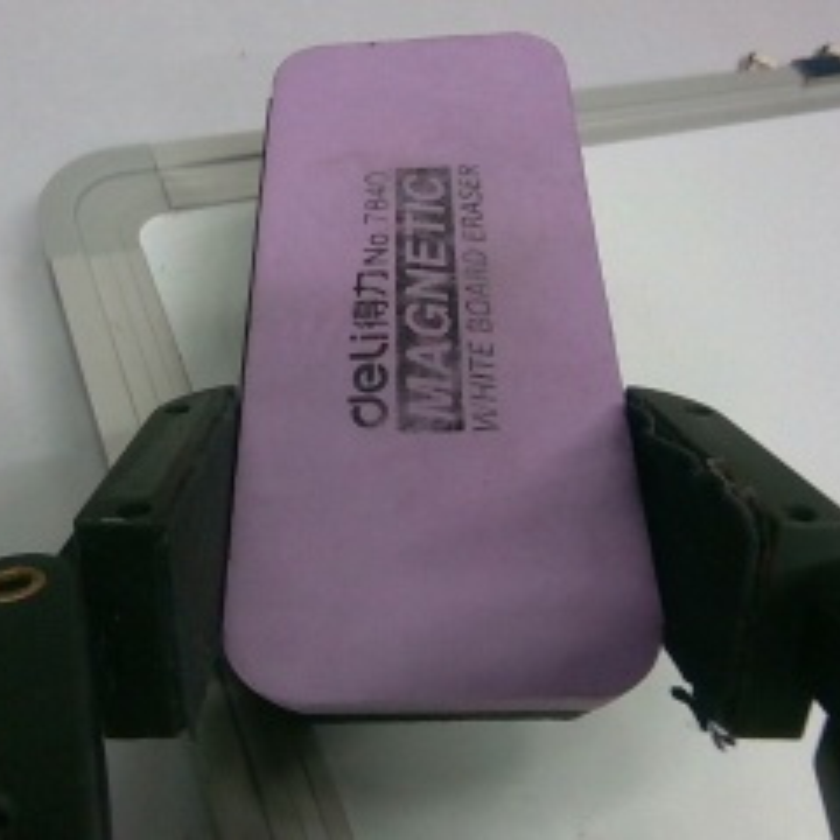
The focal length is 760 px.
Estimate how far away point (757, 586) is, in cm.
7.0
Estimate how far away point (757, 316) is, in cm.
17.0
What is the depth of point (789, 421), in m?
0.157
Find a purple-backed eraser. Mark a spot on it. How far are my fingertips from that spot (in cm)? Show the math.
Where the fingertips would meet: pixel (421, 471), depth ≈ 11.4 cm
Purple-backed eraser: pixel (442, 582), depth ≈ 8.4 cm
Ahead = object depth - fingertip depth = 8.4 - 11.4 = -3.0 cm
Right of the fingertips ≈ 0.0 cm
Down from the fingertips ≈ 1.0 cm
Total distance = √(ahead² + right² + down²) = √((-3.0)² + 0.0² + 1.0²) = 3.2 cm
